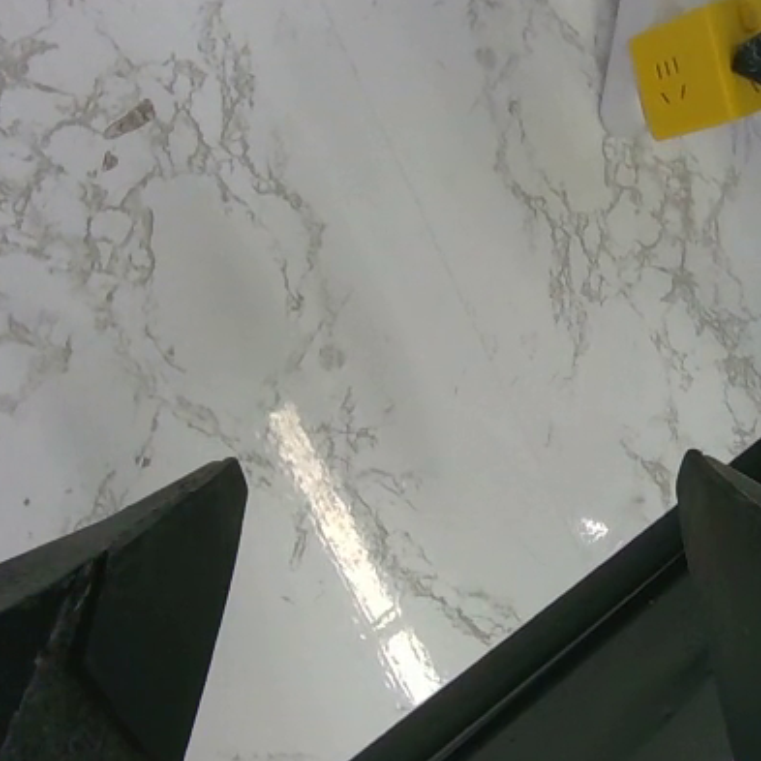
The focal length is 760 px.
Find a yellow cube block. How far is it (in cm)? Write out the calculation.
Pixel: (690, 84)
Endpoints: (698, 8), (734, 118)
Size in the image = √((734 − 698)² + (118 − 8)²) = 116 px
Actual size ≈ 5.8 cm
Depth = focal length × actual size / size in the image = 760 × 5.8 / 116 = 38.0 cm
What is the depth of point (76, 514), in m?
0.301
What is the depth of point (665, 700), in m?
0.427
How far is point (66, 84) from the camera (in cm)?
31.5
